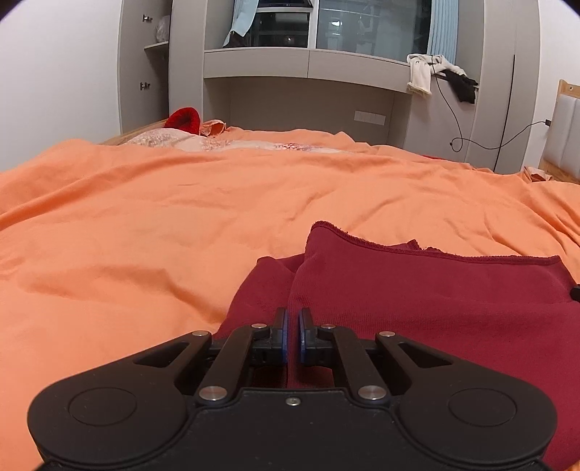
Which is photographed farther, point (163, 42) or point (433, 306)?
point (163, 42)

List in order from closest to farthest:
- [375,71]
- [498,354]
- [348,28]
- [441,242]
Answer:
1. [498,354]
2. [441,242]
3. [375,71]
4. [348,28]

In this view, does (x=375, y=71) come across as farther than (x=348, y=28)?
No

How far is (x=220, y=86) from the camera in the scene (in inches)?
70.10

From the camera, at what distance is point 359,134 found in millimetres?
2124

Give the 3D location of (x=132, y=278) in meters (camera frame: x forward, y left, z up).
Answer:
(0.200, 0.139, -0.023)

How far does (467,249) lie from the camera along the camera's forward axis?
0.994 feet

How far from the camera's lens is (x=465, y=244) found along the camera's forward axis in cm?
31.3

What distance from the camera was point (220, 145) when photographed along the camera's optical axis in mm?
798

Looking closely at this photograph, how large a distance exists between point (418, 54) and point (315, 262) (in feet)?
6.692

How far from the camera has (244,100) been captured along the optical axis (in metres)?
2.041

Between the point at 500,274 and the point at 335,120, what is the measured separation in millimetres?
2161

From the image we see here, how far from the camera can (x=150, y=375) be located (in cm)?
6.3

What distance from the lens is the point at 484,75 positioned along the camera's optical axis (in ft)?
4.017

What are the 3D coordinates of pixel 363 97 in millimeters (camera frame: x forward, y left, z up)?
(1940, -558, 1284)

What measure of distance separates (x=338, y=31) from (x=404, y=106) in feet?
3.626

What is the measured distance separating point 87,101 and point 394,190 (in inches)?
73.11

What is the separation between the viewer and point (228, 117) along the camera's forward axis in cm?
208.0

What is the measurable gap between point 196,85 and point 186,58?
0.234 metres

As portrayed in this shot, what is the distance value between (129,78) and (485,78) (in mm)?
2541

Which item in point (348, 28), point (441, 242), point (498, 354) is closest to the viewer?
point (498, 354)

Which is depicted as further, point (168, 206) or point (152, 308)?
point (168, 206)

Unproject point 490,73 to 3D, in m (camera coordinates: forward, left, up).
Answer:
(1.203, -1.361, 1.244)
